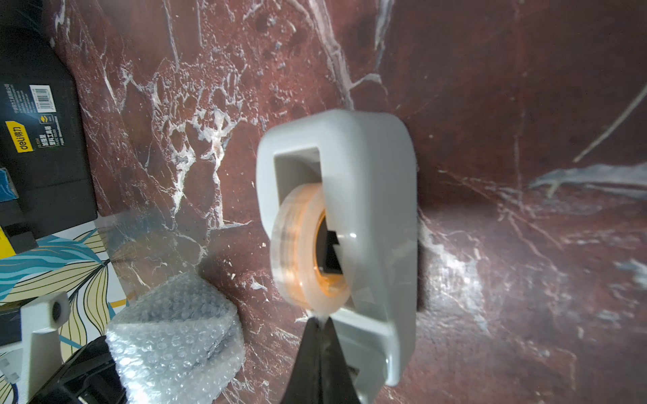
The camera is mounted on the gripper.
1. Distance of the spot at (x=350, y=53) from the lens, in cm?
11.2 cm.
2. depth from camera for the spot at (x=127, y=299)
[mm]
689 mm.
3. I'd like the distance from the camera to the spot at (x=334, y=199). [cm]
8.1 cm.
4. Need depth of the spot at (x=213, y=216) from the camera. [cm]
23.5 cm.
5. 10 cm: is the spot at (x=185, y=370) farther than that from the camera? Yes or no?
Yes.
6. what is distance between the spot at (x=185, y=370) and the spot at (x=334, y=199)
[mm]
240 mm.
